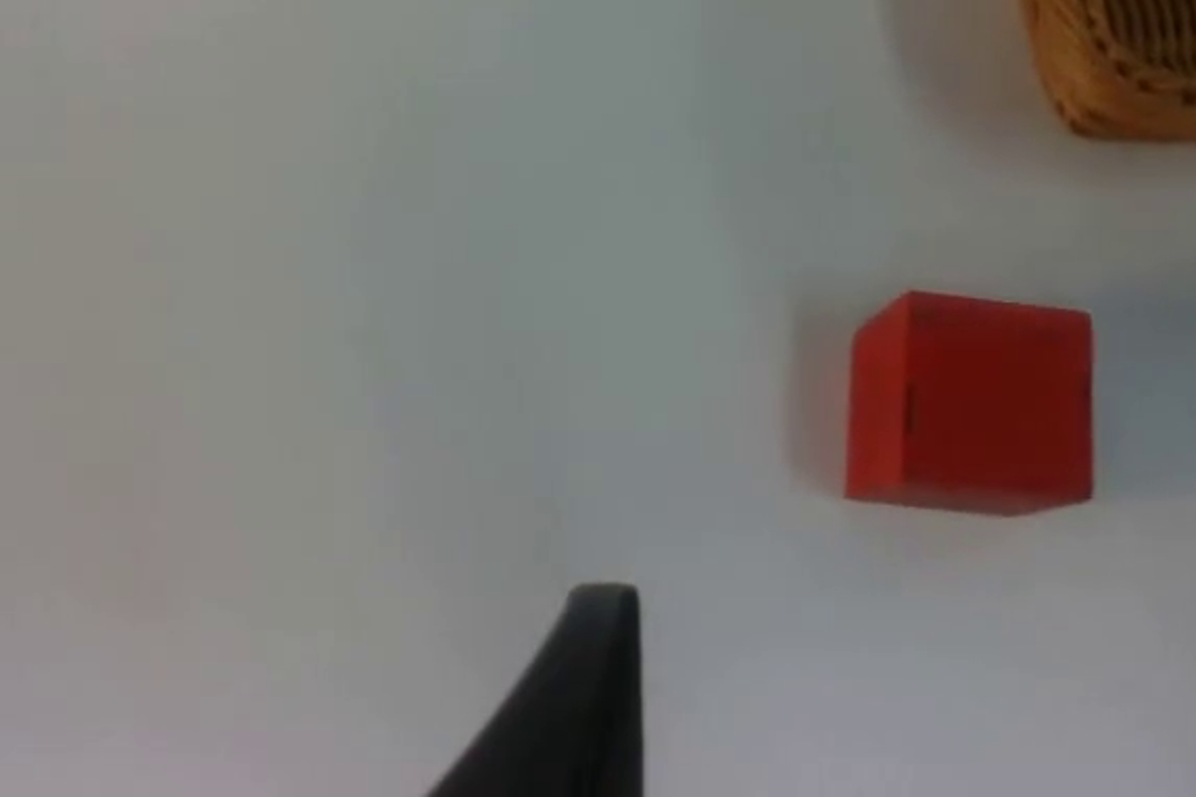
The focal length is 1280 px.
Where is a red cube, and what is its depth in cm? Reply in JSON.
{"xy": [971, 401], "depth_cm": 31.4}
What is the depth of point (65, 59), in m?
0.348
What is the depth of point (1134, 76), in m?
0.323
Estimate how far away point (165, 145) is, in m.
0.347
